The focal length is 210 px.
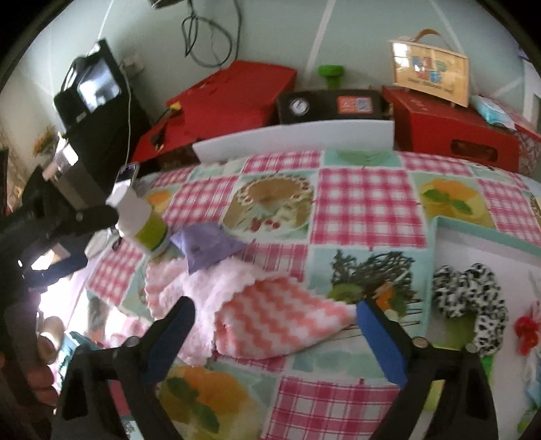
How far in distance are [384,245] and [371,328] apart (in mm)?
121

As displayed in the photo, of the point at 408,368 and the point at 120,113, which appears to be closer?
the point at 408,368

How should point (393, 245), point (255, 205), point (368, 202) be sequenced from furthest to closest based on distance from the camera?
point (255, 205) → point (368, 202) → point (393, 245)

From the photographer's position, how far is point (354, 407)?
106 mm

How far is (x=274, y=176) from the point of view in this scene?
0.285 meters

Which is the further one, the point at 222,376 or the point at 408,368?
the point at 222,376

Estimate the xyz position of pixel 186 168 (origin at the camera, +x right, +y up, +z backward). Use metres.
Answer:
(-0.185, 0.148, -0.392)

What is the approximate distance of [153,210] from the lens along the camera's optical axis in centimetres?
24.1

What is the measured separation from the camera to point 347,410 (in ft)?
0.346

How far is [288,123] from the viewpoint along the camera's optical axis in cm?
31.9

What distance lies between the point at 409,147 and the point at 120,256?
56.0 cm

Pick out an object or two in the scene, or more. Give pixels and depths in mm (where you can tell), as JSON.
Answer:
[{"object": "red bow", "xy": [526, 330]}, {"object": "black-and-white scrunchie", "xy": [470, 288]}, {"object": "teal-rimmed tray", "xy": [473, 234]}, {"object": "black box", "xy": [328, 105], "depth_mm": 285}, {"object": "white board", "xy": [294, 140], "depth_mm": 338}]

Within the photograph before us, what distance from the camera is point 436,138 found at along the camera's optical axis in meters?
0.265

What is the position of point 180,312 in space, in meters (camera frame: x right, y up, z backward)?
(-0.045, -0.035, -0.089)

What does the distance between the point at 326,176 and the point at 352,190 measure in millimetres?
42

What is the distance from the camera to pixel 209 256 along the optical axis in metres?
0.181

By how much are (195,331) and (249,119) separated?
34.8cm

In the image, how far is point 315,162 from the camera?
279 millimetres
